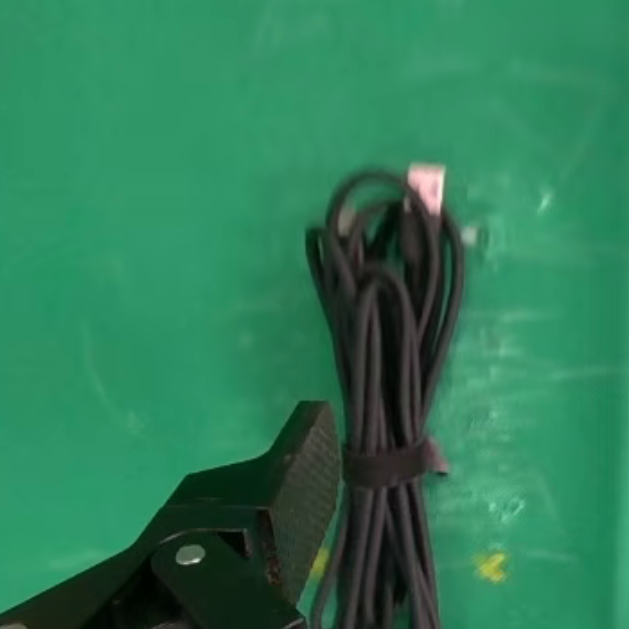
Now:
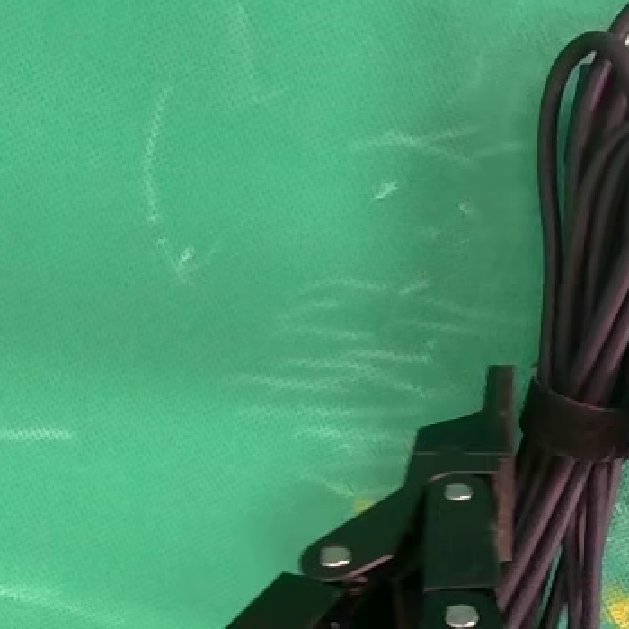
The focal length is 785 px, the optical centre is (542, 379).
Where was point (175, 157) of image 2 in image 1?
[106, 359]
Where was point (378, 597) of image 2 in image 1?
on the gripper
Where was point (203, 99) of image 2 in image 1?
[113, 319]
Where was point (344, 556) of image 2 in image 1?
on the gripper
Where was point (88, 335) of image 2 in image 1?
[87, 486]
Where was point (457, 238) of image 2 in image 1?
[298, 357]
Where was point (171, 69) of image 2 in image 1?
[87, 306]
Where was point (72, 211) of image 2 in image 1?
[53, 412]
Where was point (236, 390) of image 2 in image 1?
hidden
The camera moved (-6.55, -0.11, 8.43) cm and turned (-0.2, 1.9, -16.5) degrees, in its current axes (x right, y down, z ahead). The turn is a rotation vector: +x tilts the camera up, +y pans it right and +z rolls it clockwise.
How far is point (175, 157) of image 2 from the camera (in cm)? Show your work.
Same point in image 1: (106, 359)
Lens distortion: small
Without the rotation = (106, 359) rotated by (0.2, -1.9, 16.5) degrees = (96, 227)
Shift in x = 96 - 175 = -79 px
Pixels from centre = 96 - 542 = -446 px
Depth = (focal length * move right - pixels from centre * move ahead) / shift = (785 * (-6.55) - (-446) * 8.43) / (-79) = (-5141.75 - (-3759.78)) / (-79) = -1381.97 / (-79) = 17.5 cm
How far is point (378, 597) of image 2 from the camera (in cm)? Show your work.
Same point in image 1: it moves with the camera, so can't triangulate
Estimated depth: about 10.8 cm
